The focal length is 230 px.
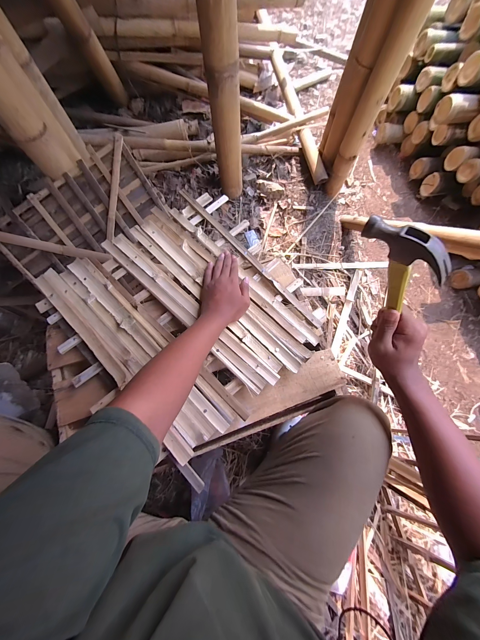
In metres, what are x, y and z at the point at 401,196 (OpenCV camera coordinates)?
(0.815, -0.624, 1.144)

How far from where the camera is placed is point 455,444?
1.018 ft

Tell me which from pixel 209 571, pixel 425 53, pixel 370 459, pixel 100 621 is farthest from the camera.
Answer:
pixel 425 53

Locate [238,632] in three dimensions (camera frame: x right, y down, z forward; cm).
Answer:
(-0.1, 25.6, 18.6)

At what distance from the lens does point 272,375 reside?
1.517 ft

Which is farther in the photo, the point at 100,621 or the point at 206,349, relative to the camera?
the point at 206,349

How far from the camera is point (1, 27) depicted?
1.745 feet

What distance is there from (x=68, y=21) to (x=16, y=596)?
4.517 ft

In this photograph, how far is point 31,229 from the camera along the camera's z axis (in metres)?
0.70

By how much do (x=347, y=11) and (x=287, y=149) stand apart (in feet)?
5.33

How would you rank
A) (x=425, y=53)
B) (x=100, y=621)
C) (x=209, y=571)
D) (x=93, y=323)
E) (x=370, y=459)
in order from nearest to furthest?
(x=100, y=621), (x=209, y=571), (x=370, y=459), (x=93, y=323), (x=425, y=53)

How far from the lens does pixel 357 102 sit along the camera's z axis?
77.8cm

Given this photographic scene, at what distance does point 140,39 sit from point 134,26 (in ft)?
0.14

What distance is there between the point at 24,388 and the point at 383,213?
1605mm

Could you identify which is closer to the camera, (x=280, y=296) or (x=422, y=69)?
(x=280, y=296)

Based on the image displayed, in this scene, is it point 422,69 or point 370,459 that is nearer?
point 370,459

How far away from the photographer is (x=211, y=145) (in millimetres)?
972

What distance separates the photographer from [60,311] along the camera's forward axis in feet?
1.61

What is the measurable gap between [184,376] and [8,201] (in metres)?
1.22

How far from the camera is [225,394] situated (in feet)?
1.46

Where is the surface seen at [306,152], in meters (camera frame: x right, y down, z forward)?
(0.305, -0.765, 1.034)

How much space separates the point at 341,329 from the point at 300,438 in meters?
0.57

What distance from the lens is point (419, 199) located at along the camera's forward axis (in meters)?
1.15
